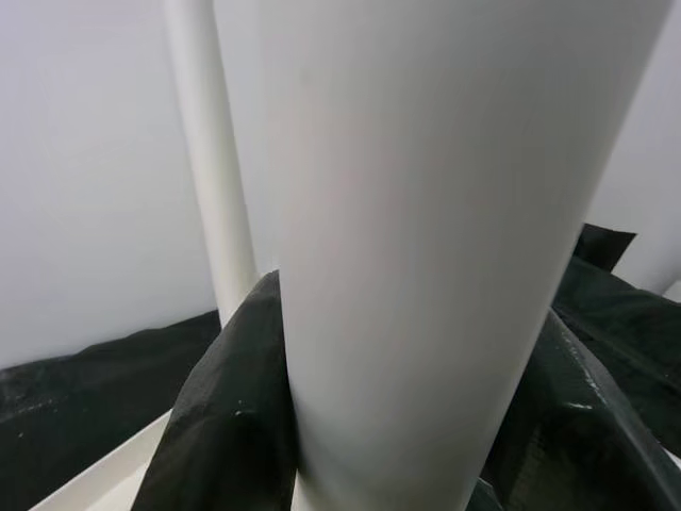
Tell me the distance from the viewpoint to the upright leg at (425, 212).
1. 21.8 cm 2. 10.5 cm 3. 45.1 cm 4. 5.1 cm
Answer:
4
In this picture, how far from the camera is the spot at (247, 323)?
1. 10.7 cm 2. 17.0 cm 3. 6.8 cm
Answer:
3
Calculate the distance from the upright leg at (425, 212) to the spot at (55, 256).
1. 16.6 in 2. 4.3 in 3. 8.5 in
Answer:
1
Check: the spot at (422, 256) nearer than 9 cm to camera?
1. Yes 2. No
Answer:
1
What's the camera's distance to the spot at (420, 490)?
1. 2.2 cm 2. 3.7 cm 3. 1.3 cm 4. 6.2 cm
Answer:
4
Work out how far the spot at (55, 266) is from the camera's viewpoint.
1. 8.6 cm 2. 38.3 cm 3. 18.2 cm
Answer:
2
